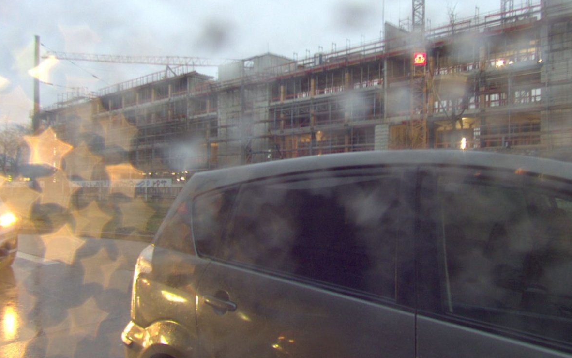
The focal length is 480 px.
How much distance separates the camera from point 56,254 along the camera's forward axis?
10181 millimetres

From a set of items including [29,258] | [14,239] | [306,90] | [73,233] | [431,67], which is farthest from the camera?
[306,90]

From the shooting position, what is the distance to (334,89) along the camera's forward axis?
2286 inches

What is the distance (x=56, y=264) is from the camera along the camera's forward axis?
357 inches

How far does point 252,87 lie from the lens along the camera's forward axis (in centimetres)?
6723

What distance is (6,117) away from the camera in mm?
31054

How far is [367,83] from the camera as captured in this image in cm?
5467

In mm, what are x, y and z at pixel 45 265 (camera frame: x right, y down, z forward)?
(-4224, 1480, 8686)

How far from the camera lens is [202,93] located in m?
76.5

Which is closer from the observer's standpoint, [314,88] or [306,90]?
[314,88]

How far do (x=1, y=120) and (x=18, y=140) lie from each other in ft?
4.85

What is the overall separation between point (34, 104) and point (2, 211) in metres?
22.2

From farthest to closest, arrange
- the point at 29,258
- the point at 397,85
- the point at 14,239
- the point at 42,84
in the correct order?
the point at 397,85
the point at 42,84
the point at 29,258
the point at 14,239

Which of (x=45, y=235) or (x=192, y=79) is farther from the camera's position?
(x=192, y=79)

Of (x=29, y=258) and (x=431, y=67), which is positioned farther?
(x=431, y=67)

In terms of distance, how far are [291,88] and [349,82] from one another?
546 inches

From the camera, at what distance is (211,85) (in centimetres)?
7408

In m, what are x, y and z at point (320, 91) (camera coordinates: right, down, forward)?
(4.33, -10.48, 59.55)

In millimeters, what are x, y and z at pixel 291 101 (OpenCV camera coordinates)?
(868, -10876, 69151)

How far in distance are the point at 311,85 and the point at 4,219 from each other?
53.9 m

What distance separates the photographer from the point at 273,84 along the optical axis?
215ft

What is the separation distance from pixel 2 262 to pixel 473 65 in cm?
941

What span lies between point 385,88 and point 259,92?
2074 centimetres
